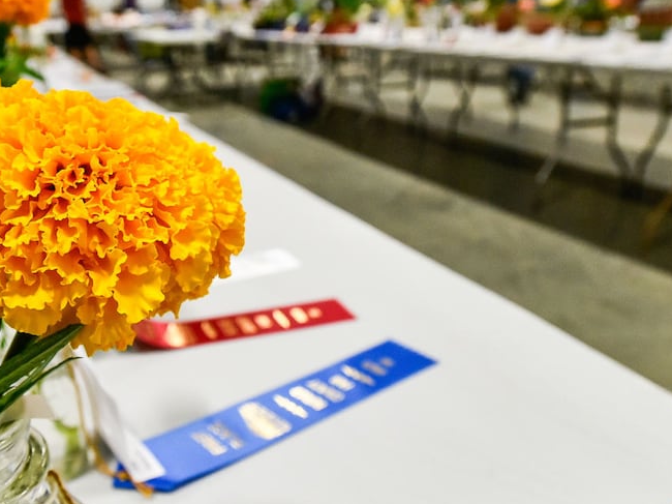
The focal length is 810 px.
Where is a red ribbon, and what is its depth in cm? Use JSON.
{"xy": [239, 325], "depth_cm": 49.1}
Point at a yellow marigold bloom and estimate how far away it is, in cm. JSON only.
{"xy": [65, 207], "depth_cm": 18.9}
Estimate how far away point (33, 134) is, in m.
0.190
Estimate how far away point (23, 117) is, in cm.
19.3
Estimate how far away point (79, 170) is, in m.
0.194
